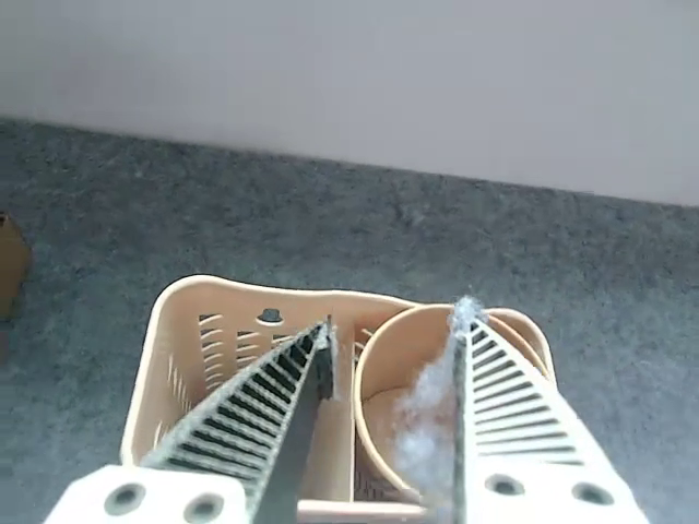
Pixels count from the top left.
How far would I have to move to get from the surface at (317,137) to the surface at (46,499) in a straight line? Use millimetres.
309

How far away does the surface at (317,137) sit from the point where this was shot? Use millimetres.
414

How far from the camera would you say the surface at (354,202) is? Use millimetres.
425

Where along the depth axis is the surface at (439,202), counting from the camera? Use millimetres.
444

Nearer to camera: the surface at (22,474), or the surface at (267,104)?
surface at (22,474)

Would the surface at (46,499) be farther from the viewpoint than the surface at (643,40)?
nope

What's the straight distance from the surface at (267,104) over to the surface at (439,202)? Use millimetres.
172

